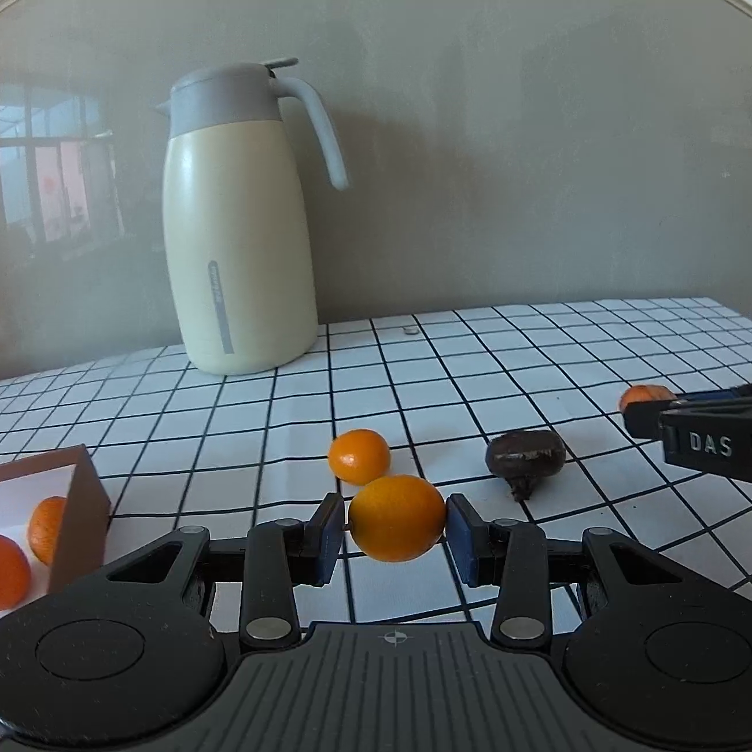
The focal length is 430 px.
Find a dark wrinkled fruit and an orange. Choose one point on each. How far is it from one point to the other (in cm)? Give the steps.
Dark wrinkled fruit: pixel (523, 458), depth ≈ 21.0 cm
Orange: pixel (397, 512), depth ≈ 13.4 cm
Difference in the image plane ≈ 6.4 cm
Depth difference = 21.0 − 13.4 = 7.6 cm
Distance = √(difference in the image plane² + depth difference²) = √(6.4² + 7.6²) = 9.9 cm
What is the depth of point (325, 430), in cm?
28.7
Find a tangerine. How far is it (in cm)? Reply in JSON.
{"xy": [44, 526], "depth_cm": 15.6}
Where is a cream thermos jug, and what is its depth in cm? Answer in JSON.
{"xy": [237, 239], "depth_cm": 30.8}
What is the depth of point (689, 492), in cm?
20.9
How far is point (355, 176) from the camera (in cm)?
41.3
